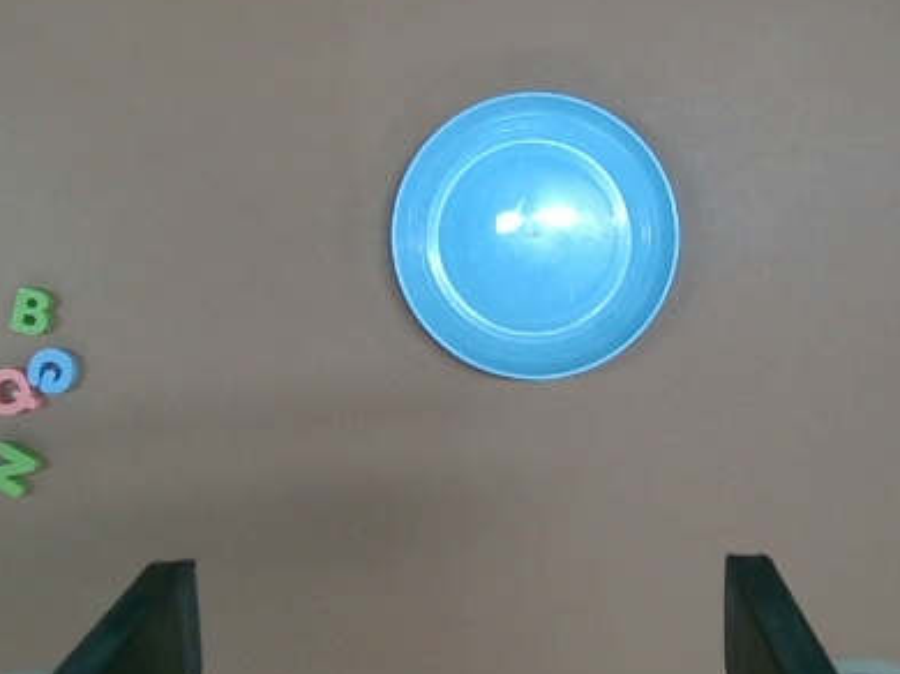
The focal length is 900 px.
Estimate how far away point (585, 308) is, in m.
0.63
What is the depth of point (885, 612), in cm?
63.7
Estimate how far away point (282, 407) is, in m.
0.63
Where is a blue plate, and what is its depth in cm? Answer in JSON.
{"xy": [538, 211], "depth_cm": 63.5}
